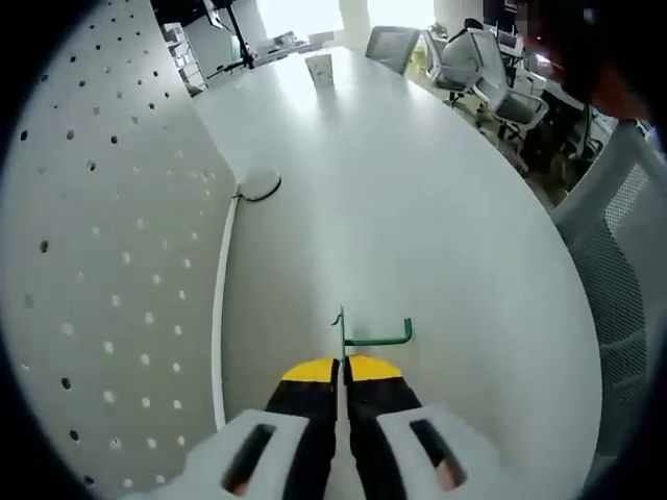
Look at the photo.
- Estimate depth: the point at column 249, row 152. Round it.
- roughly 30 centimeters
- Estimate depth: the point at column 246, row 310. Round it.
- roughly 17 centimeters
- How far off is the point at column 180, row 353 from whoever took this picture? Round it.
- roughly 11 centimeters
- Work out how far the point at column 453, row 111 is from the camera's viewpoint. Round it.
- roughly 29 centimeters
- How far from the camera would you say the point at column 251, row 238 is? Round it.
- roughly 20 centimeters
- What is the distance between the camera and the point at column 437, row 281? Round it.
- roughly 15 centimeters
